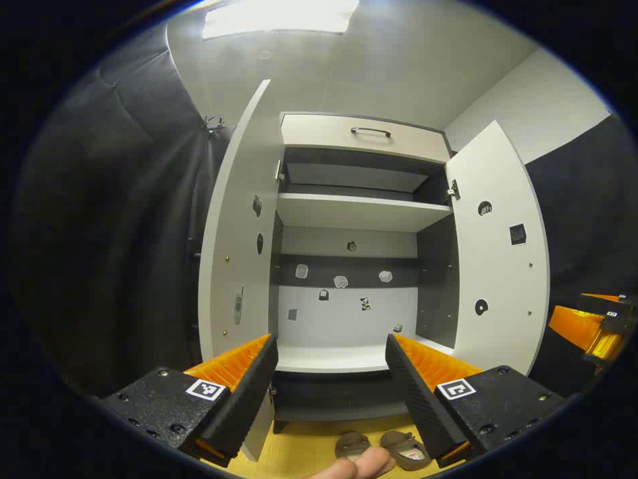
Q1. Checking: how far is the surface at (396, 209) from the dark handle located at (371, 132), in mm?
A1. 276 mm

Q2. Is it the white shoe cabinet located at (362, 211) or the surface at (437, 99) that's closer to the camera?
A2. the white shoe cabinet located at (362, 211)

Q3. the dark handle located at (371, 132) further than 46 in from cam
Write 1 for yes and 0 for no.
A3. 0

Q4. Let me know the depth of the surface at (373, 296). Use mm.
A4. 711 mm

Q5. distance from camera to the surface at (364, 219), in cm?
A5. 64.8 cm

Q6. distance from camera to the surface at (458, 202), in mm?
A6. 473 mm

